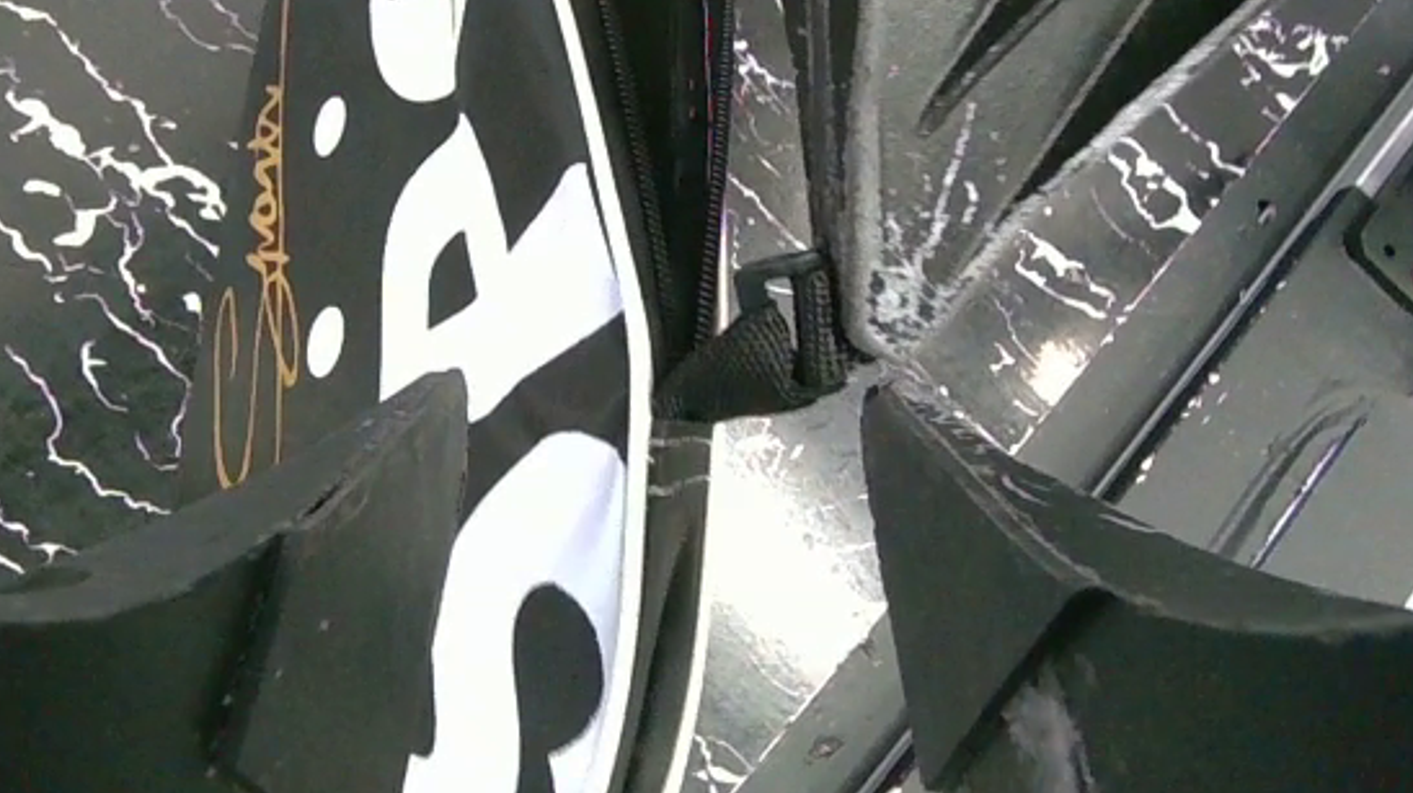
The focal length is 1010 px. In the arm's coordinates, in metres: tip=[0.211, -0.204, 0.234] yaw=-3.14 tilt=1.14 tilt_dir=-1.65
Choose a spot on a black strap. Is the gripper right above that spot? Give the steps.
Black strap: pixel (765, 365)
Going straight down, the gripper lands at: (662, 400)
Gap right in the picture ≈ 0.013 m
Gap up in the picture ≈ 0.004 m
Picture right, in the arm's axes = (cos(yaw), sin(yaw)) = (cos(-3.14), sin(-3.14)) = (-1.000, -0.002)
Picture up, in the arm's axes = (-sin(yaw), cos(yaw)) = (0.002, -1.000)
Move = gap right * picture right + gap up * picture up = 0.013 * (-1.000, -0.002) + 0.004 * (0.002, -1.000) = (-0.013, -0.004) m
Goal = tip + move = (0.211, -0.204) + (-0.013, -0.004) = (0.198, -0.208) m
Distance to move = sqrt((-0.013)^2 + (-0.004)^2) = 0.014 m
Lined up (within 0.02 m)? 0.014 < 0.02, so yes
